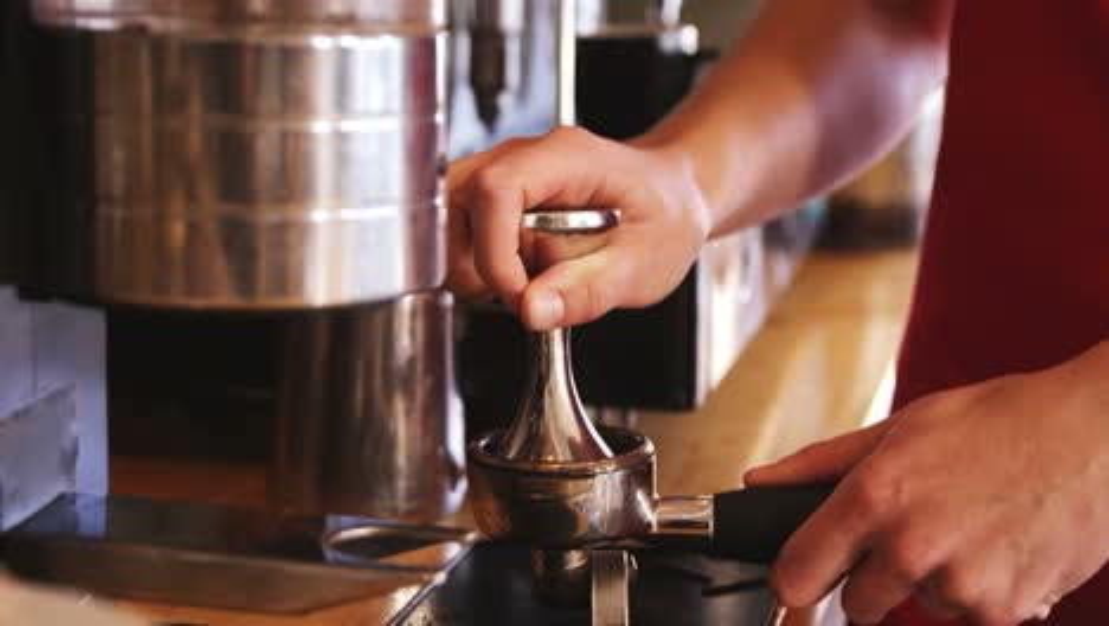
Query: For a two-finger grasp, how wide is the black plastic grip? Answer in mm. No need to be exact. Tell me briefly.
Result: The true width of the black plastic grip is 28mm.
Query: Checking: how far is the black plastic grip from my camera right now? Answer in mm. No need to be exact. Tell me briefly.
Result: The range from the camera to the black plastic grip is 1088mm.
